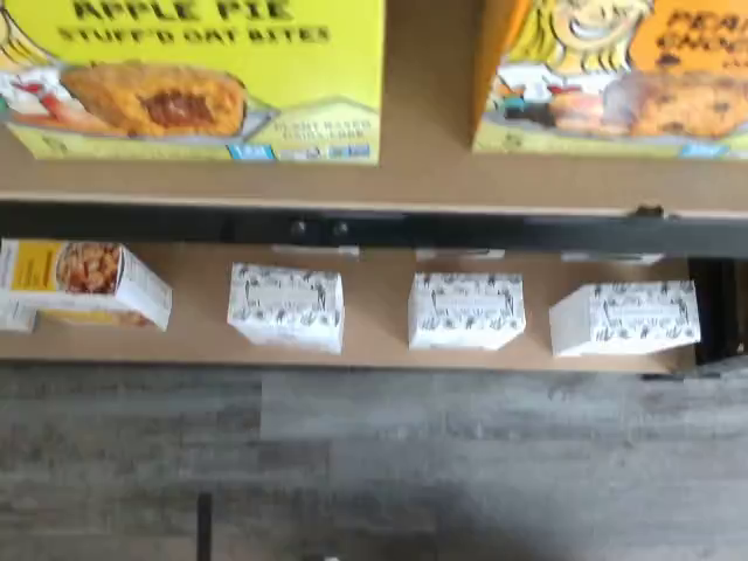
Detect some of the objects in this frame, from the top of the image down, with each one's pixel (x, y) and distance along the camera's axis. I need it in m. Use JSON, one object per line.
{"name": "yellow snack box", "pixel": [664, 78], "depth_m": 0.252}
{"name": "yellow snack box", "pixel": [212, 80], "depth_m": 0.253}
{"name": "yellow snack box", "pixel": [96, 283], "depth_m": 0.764}
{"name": "white patterned box", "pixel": [270, 305], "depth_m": 0.778}
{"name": "white patterned box", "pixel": [484, 311], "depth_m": 0.780}
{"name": "white yellow food box", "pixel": [14, 317], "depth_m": 0.907}
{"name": "white patterned box", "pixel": [615, 318], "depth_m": 0.776}

